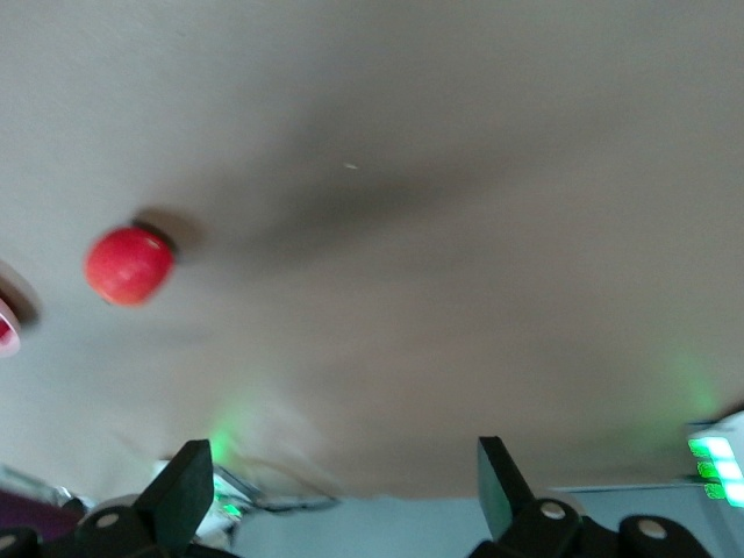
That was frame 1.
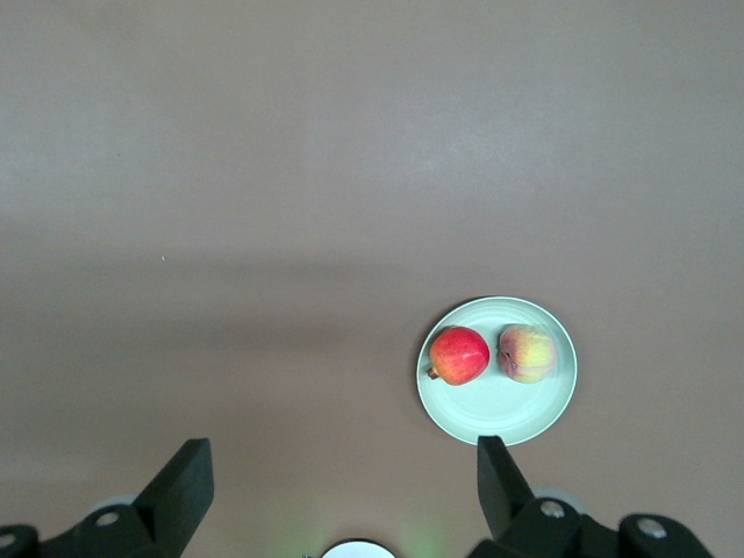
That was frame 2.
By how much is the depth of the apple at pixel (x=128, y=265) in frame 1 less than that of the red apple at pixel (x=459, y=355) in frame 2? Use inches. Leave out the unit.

5.8

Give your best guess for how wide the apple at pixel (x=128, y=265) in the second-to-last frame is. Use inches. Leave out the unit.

2.9

